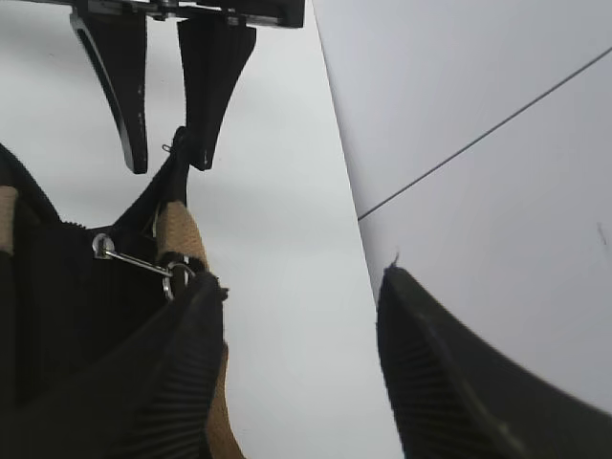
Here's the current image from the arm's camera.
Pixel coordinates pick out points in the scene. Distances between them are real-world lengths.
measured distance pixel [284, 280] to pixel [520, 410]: 382 mm
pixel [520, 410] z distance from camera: 67 mm
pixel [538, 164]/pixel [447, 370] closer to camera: pixel [447, 370]
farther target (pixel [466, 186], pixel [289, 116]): pixel [289, 116]
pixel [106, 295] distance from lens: 192 mm
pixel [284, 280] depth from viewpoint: 443 mm
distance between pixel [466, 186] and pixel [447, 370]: 402 mm
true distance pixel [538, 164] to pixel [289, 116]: 274 mm
